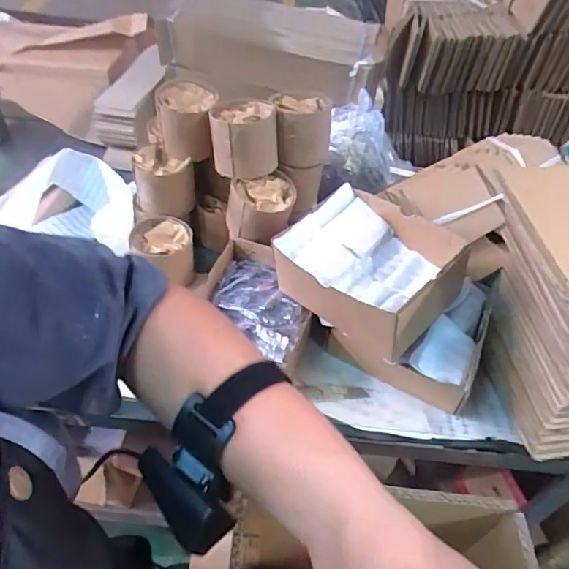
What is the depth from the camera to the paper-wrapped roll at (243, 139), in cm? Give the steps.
Edges: (244, 99), (244, 180)
Real span across the view ≈ 11.8 cm
Span in the image = 180 - 99 = 81 px
Focal length ≈ 500 px
Distance = focal length × real span / span in the image = 500 × 11.8 / 81 = 72.8 cm
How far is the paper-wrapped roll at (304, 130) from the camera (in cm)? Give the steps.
Edges: (300, 94), (300, 168)
Real span across the view ≈ 11.5 cm
Span in the image = 168 - 94 = 74 px
Distance = focal length × real span / span in the image = 500 × 11.5 / 74 = 77.7 cm
